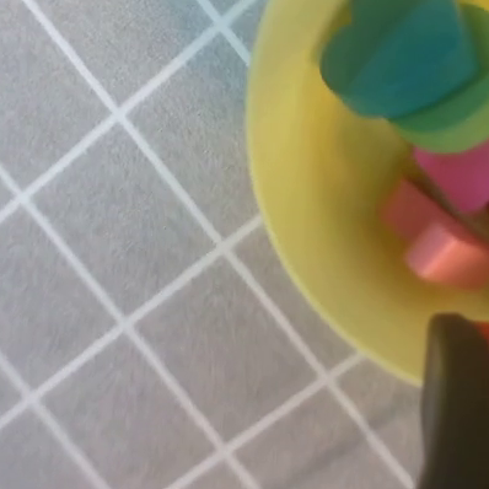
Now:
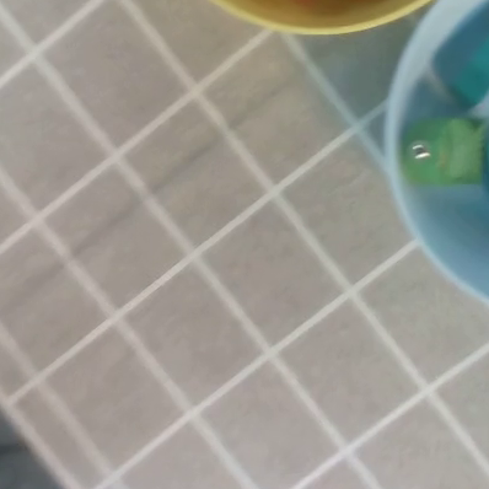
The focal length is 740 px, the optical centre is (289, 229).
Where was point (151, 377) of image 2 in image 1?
out of view
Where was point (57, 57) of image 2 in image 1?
[143, 317]
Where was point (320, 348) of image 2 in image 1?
out of view
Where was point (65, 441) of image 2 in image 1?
out of view
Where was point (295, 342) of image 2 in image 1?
out of view
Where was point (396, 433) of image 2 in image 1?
out of view
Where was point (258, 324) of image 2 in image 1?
out of view
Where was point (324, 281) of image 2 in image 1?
out of view
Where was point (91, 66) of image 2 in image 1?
[185, 330]
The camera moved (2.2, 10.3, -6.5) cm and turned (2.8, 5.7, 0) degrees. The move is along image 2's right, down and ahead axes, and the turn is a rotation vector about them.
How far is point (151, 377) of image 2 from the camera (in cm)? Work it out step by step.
In image 1: out of view, so can't triangulate
Estimated depth ≈ 29.7 cm
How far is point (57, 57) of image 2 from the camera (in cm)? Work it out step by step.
In image 1: (143, 317)
Lens distortion: small
With the camera's turn undone = (143, 317) rotated by (-2.8, -5.7, 0) degrees = (63, 357)
Disparity in y = 357 - 57 = 300 px
Pixels from centre = 357 - 229 = 128 px
Depth = (focal length × move down - pixels from centre × move ahead) / disparity = (740 × 10.3 - 128 × (-6.5)) / 300 = (7622 - (-832)) / 300 = 8454 / 300 = 28.2 cm
